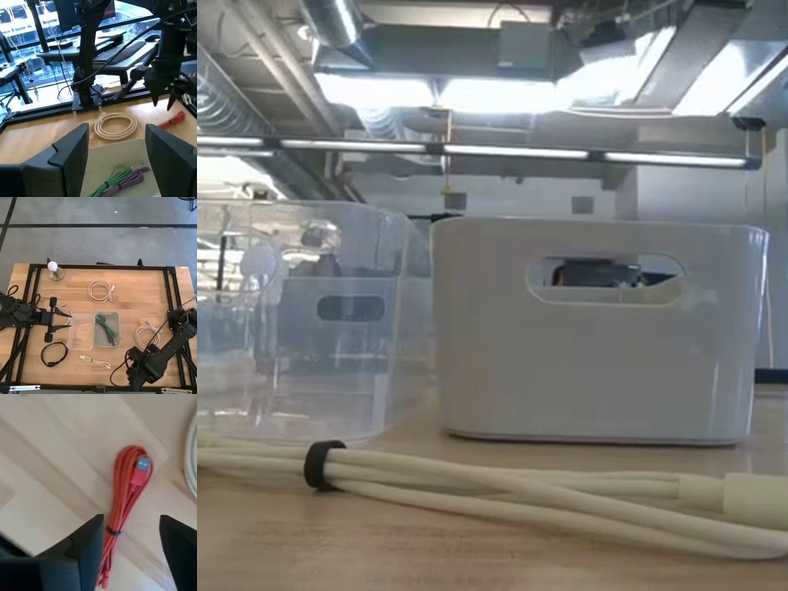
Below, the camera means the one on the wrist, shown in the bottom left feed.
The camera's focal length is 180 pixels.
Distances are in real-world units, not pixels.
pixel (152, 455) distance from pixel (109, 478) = 0.051 m
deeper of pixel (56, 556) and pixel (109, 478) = Pixel (109, 478)
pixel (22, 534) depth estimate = 0.193 m
